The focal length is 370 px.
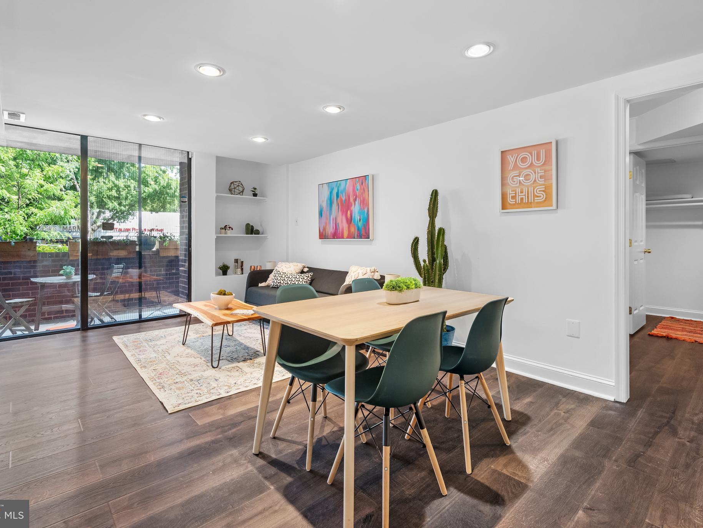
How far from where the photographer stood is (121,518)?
60.1 inches

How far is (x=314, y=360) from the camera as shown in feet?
6.71

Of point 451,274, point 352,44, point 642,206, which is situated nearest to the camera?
point 352,44

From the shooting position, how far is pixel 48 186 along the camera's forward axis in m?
4.23

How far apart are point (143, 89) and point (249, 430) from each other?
2.71 metres

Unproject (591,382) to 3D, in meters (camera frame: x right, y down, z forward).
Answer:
(1.85, 0.91, 2.91)

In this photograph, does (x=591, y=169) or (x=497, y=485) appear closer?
(x=497, y=485)

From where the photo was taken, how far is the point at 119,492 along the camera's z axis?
169 centimetres

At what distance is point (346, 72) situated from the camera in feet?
8.75

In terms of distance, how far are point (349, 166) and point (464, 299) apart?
3.07 meters

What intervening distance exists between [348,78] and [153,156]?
134 inches

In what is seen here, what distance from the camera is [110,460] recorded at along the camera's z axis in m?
1.92

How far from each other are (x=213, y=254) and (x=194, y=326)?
1167 mm

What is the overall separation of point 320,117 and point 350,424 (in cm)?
307

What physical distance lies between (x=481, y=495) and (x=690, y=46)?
2.89 m

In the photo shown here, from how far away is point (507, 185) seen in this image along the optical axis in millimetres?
3353

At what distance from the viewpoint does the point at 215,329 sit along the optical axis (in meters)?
4.67

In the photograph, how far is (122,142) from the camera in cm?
465

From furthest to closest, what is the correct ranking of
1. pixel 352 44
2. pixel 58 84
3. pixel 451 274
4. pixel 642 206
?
pixel 642 206
pixel 451 274
pixel 58 84
pixel 352 44

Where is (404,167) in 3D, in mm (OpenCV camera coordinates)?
(606, -1103, 4267)

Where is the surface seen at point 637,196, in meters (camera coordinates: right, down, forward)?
(3.39, -0.80, 4.52)

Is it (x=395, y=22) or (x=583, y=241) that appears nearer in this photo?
(x=395, y=22)
